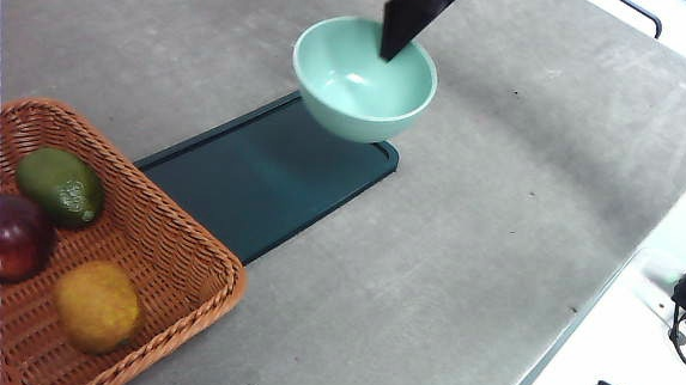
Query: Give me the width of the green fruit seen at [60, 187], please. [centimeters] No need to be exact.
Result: It measures about 5 centimeters.
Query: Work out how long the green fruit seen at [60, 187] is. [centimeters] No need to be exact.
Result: It's 8 centimeters long.
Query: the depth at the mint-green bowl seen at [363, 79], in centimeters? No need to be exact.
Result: I'd say 56 centimeters.
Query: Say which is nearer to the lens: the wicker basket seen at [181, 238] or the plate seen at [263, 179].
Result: Closer: the wicker basket
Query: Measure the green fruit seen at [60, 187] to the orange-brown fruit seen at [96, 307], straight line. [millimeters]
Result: I'd say 124 millimeters.
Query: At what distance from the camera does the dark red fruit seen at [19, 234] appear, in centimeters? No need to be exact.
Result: Maybe 41 centimeters.
